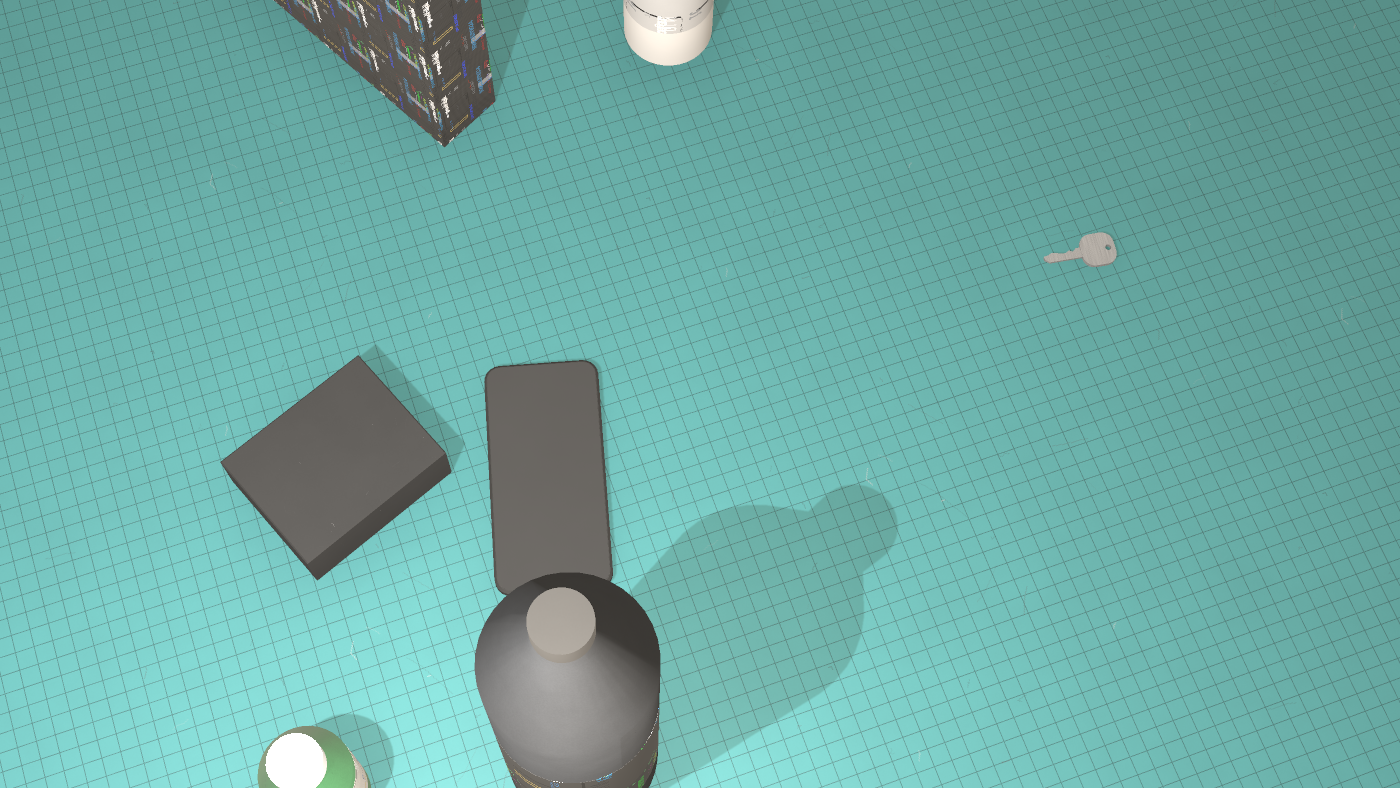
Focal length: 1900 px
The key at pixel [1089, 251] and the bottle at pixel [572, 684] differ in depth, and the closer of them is the bottle.
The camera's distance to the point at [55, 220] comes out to one hundred twenty-three centimetres.
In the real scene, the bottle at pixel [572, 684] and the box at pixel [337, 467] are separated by thirty-four centimetres, point to point.
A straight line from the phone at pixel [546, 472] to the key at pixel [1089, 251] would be thirty-eight centimetres long.
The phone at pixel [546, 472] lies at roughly one hundred seventeen centimetres from the camera.
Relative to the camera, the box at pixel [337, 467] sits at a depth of one hundred fourteen centimetres.
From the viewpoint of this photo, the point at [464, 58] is one hundred nineteen centimetres away.
